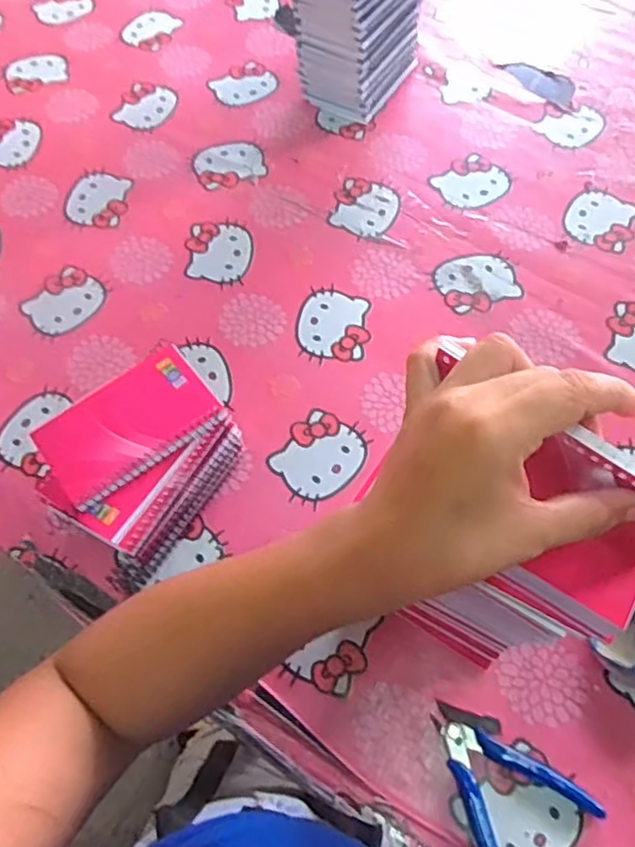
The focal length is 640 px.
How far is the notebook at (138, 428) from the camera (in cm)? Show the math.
Edges: (52, 477), (202, 379)
True size ≈ 14.0 cm
Size in the image = sqrt((202 - 52)^2 + (477 - 379)^2) = 179 px
Distance from the camera = focal length * true size / size in the image = 640 * 14.0 / 179 = 50.1 cm
